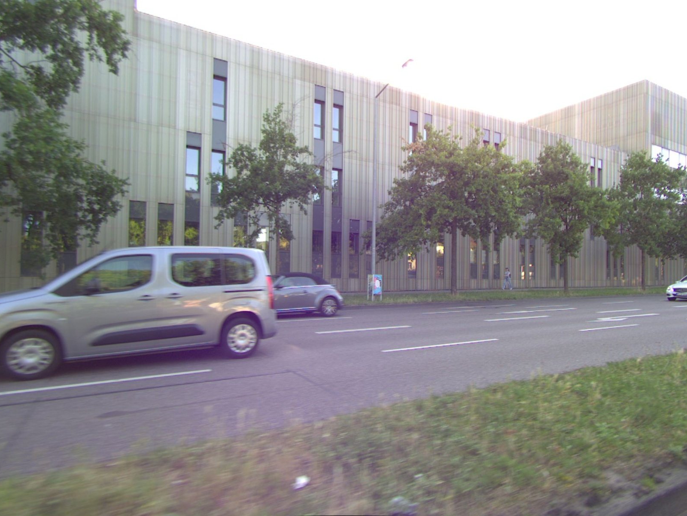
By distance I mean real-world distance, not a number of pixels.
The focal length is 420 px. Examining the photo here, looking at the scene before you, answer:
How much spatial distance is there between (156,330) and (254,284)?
163 cm

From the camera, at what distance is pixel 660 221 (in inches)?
1266

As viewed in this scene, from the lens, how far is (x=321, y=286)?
14.4m

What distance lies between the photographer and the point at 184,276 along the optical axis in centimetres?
653

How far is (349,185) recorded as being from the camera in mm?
27441

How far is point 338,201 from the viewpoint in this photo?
89.8 ft

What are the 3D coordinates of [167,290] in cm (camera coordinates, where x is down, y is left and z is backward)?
(46, 264, -637)

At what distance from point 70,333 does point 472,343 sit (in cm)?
661

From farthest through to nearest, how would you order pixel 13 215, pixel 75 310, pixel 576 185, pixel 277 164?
1. pixel 576 185
2. pixel 13 215
3. pixel 277 164
4. pixel 75 310

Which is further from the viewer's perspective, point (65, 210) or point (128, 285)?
point (65, 210)

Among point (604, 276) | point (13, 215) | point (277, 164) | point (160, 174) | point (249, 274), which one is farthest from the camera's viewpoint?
point (604, 276)

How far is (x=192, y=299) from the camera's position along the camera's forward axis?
21.4 ft

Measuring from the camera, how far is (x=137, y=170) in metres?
21.2

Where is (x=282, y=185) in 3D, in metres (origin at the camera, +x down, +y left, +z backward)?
(-2.77, 2.41, -16.85)

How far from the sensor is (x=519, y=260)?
36153 mm

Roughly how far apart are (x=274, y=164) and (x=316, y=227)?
9896 mm

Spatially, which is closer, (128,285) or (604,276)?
(128,285)

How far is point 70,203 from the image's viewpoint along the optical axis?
1618 cm

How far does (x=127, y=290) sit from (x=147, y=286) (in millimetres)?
291

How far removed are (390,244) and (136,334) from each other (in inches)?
800

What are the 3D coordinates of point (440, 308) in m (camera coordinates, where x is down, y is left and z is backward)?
(1.87, -3.73, -16.15)

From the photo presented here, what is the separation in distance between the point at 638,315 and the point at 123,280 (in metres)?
14.7

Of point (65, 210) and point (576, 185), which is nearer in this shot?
point (65, 210)
